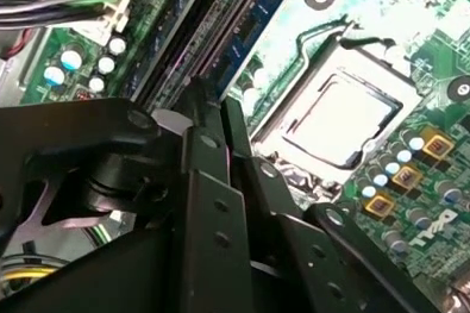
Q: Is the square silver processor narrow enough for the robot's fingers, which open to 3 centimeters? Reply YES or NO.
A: NO
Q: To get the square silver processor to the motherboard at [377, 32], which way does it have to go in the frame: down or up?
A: up
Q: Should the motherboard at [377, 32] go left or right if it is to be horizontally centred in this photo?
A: left
